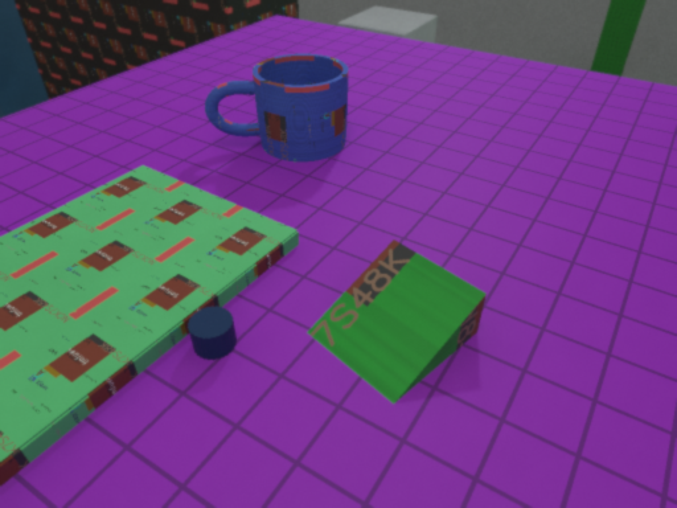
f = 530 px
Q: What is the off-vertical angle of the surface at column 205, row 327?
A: approx. 90 degrees
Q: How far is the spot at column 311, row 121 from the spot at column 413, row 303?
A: approx. 18.4 cm
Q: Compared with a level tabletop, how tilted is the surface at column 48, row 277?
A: approx. 0 degrees
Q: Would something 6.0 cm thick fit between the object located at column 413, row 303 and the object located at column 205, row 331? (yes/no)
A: no
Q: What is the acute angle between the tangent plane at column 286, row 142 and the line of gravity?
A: approx. 3 degrees
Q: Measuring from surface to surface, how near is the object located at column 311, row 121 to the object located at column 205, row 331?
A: approx. 17.6 cm
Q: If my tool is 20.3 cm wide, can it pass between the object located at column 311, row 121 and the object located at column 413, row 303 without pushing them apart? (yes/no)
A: no
